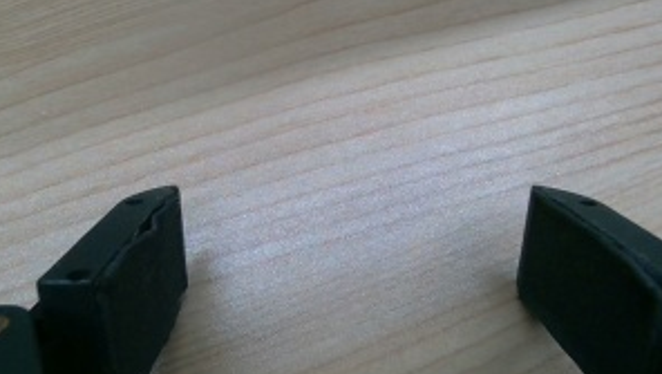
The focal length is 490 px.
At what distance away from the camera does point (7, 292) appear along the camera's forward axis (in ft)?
0.329

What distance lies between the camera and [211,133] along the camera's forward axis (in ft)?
0.403

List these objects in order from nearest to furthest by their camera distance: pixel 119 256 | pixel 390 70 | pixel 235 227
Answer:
pixel 119 256 → pixel 235 227 → pixel 390 70

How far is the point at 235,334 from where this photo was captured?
99 mm

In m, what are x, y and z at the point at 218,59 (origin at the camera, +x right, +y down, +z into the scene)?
(-0.032, -0.036, 0.135)

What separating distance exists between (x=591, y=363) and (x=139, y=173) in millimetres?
100

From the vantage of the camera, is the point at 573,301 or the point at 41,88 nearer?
the point at 573,301

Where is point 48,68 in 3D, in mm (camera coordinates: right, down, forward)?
(-80, -33, 131)

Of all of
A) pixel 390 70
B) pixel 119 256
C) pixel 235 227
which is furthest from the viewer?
pixel 390 70

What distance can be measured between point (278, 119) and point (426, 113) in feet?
0.127

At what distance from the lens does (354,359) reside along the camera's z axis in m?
0.099

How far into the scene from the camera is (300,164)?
0.120 m

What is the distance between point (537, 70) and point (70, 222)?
5.05 inches

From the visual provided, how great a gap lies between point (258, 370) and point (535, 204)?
0.202 ft

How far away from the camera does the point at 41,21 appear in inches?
5.49

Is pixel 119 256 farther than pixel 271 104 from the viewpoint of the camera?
No

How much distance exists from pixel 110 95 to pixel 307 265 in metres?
0.072

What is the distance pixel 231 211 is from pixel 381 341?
4.4cm

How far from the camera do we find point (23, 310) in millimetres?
62

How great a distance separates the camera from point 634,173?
123 millimetres

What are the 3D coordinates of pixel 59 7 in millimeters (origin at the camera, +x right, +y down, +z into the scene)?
(-83, -55, 143)

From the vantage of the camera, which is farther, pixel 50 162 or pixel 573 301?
pixel 50 162

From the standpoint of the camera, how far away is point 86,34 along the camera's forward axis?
0.451 feet
